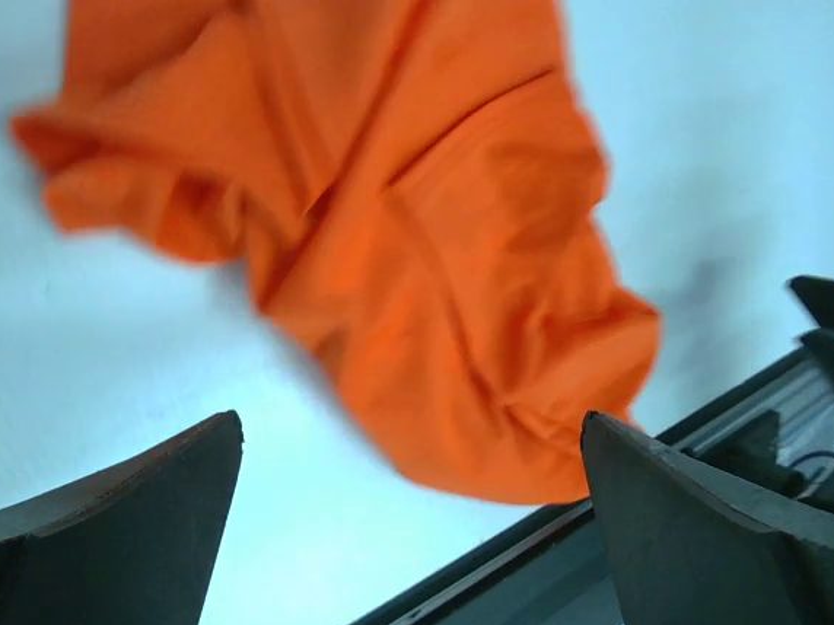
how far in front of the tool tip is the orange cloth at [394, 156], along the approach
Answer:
147mm
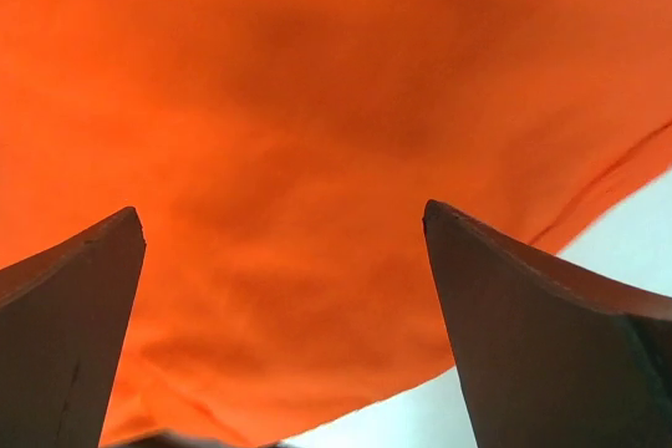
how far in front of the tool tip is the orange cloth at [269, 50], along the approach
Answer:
79mm
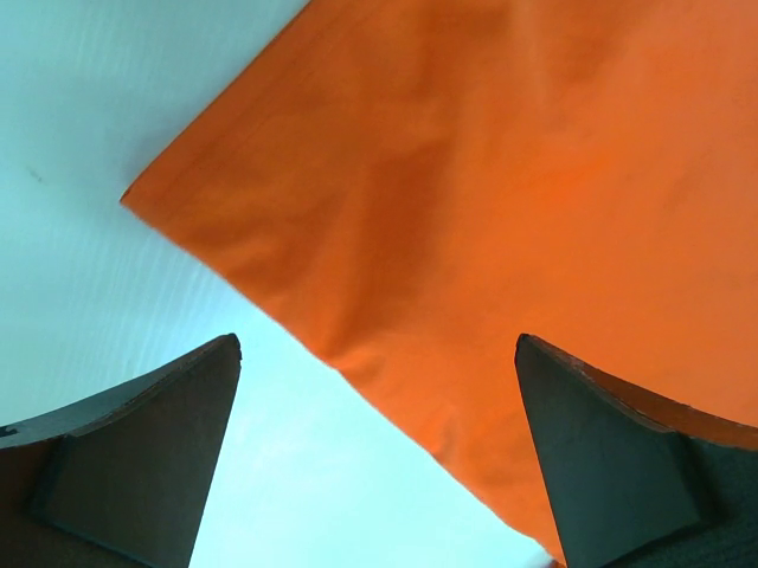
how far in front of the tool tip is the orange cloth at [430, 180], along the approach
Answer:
74mm
